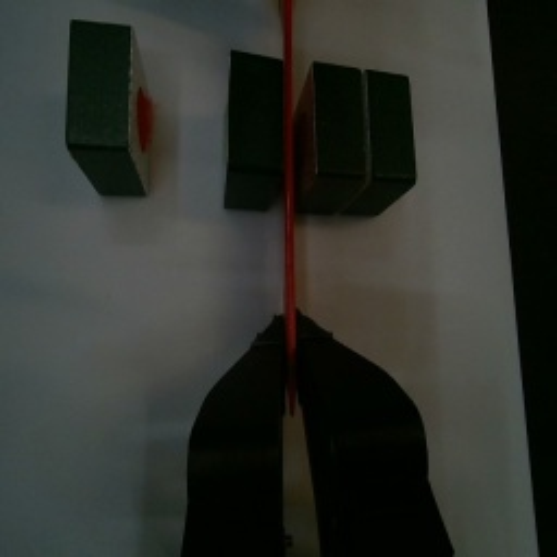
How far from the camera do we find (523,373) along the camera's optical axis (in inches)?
6.41

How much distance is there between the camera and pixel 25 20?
14.9cm

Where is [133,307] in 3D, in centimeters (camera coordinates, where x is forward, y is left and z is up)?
(14.0, 6.1, -0.9)

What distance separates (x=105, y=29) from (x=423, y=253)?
0.489 feet

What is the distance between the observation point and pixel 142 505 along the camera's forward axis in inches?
5.12

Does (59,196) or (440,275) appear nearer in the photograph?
(59,196)

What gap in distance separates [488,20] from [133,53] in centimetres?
19.3

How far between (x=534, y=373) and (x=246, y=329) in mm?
142

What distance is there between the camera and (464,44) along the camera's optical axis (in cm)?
18.5

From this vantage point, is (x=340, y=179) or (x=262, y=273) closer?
(x=340, y=179)

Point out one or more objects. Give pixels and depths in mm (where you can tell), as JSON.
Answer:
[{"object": "white board", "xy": [109, 392], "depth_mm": 134}, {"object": "red knife", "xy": [286, 196]}]

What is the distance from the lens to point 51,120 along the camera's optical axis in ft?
0.476

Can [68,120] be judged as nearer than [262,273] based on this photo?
Yes

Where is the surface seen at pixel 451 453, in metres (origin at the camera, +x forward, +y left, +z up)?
(0.152, -0.078, -0.060)

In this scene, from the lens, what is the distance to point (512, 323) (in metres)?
0.166

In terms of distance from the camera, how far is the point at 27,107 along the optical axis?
14.4 centimetres

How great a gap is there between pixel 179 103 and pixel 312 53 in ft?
0.227

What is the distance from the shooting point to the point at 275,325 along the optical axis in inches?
4.97
